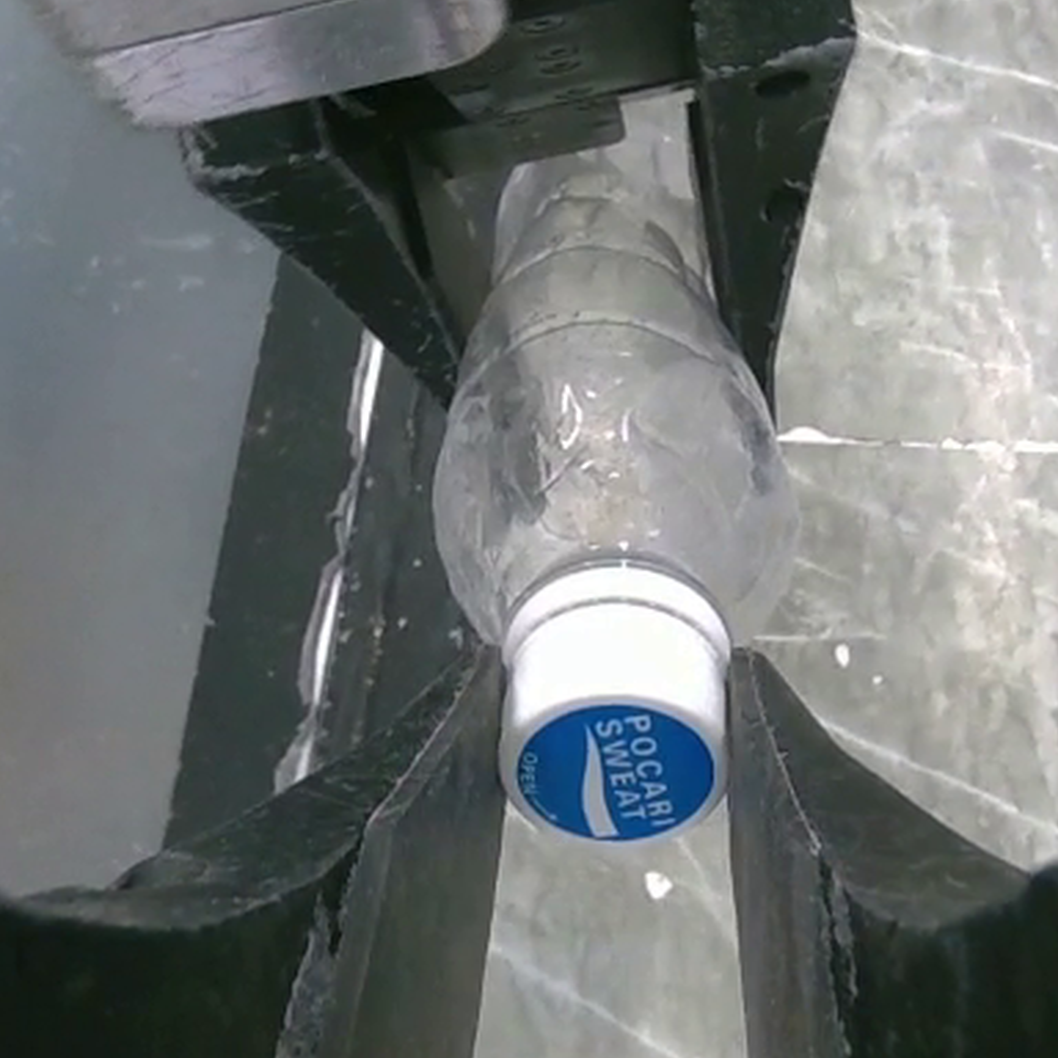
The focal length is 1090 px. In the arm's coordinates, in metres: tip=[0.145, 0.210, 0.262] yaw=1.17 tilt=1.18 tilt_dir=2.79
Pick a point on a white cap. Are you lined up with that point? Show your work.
White cap: pixel (618, 654)
Going straight down, the gripper lands at: (615, 680)
Offset right in the image ≈ 0.003 m
Offset up in the image ≈ 0.000 m
Image right, in the arm's axes = (cos(yaw), sin(yaw)) = (cos(1.17), sin(1.17)) = (0.390, 0.921)
Image up, in the arm's axes = (-sin(yaw), cos(yaw)) = (-0.921, 0.390)
Move = offset right × image right + offset up × image up = 0.003 × (0.390, 0.921) + 0.000 × (-0.921, 0.390) = (0.001, 0.003) m
Goal = tip + move = (0.145, 0.210) + (0.001, 0.003) = (0.146, 0.213) m
Distance to move = √(0.001² + 0.003²) = 0.003 m
Lined up (within 0.02 m)? 0.003 < 0.02, so yes
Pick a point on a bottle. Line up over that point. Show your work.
Bottle: pixel (618, 516)
Going straight down, the gripper lands at: (615, 680)
Offset right in the image ≈ 0.000 m
Offset up in the image ≈ 0.022 m
Image right, in the arm's axes = (cos(yaw), sin(yaw)) = (cos(1.17), sin(1.17)) = (0.390, 0.921)
Image up, in the arm's axes = (-sin(yaw), cos(yaw)) = (-0.921, 0.390)
Move = offset right × image right + offset up × image up = 0.000 × (0.390, 0.921) + 0.022 × (-0.921, 0.390) = (-0.020, 0.009) m
Goal = tip + move = (0.145, 0.210) + (-0.020, 0.009) = (0.125, 0.219) m
Distance to move = √((-0.020)² + 0.009²) = 0.022 m
Lined up to begin with (within 0.02 m)? 0.022 ≥ 0.02, so no
